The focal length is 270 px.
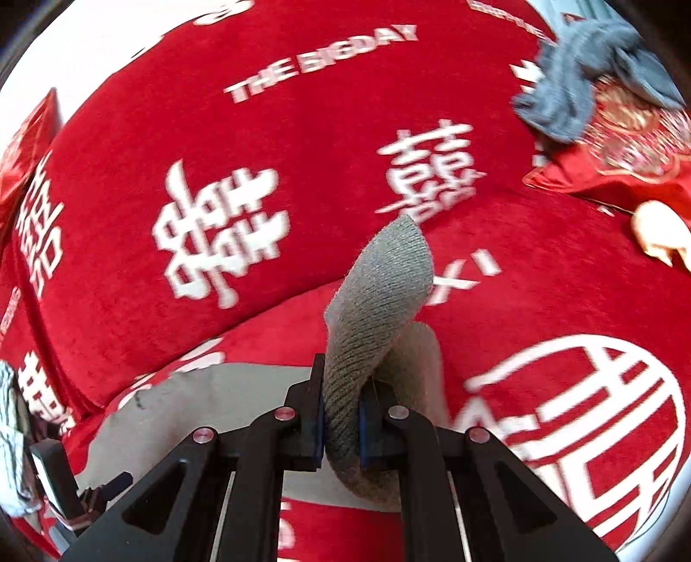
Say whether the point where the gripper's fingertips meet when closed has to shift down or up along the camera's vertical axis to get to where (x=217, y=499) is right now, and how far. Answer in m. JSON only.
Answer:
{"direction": "down", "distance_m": 0.021}

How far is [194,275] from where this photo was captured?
1.076 ft

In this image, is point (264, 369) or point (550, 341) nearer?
point (550, 341)

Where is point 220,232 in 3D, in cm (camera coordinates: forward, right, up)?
(31.7, -15.4, 8.1)

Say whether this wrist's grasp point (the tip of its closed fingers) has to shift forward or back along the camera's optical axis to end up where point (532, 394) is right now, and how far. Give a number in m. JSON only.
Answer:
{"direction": "forward", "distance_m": 0.045}

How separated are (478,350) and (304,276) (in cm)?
25.2

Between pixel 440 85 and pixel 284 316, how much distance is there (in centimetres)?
42.9

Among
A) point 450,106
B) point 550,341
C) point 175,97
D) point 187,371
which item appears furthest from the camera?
point 187,371

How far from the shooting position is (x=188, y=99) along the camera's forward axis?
0.832ft

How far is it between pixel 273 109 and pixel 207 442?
1.223 feet

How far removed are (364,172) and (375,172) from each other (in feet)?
0.049

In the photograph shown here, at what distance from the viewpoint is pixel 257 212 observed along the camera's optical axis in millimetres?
321

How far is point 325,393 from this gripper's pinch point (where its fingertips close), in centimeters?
4.1

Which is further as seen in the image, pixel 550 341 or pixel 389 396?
pixel 550 341

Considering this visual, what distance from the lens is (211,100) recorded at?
264 mm

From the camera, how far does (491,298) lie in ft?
0.867

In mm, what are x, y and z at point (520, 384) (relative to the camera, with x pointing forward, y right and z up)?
(187, 162, -79)

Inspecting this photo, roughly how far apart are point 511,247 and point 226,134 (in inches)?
15.98

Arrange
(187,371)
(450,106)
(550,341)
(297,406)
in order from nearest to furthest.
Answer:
1. (297,406)
2. (550,341)
3. (450,106)
4. (187,371)

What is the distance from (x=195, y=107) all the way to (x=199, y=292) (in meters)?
0.268

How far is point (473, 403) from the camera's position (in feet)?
0.668

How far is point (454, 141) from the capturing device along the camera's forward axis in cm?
32.2

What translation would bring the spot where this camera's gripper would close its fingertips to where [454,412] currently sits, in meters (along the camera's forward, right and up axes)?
(0.079, 0.103, -0.070)

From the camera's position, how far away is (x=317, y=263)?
0.376 m

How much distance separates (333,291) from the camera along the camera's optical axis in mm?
384

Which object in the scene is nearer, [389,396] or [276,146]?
[389,396]

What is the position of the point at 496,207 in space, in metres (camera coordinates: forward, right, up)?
(0.362, 0.257, 0.143)
